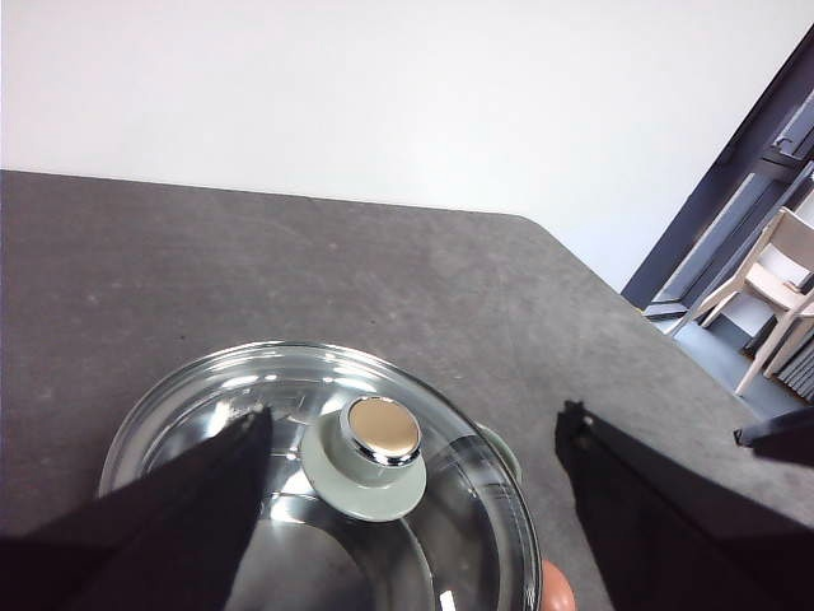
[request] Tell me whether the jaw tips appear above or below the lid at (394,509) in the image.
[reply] above
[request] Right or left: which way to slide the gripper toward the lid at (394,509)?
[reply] left
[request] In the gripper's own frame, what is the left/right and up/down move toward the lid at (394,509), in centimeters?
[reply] 1.1 cm to the left, then 12.0 cm down
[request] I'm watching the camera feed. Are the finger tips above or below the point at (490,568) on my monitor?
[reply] above
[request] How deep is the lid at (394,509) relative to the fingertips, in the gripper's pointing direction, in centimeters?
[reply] 11.5 cm
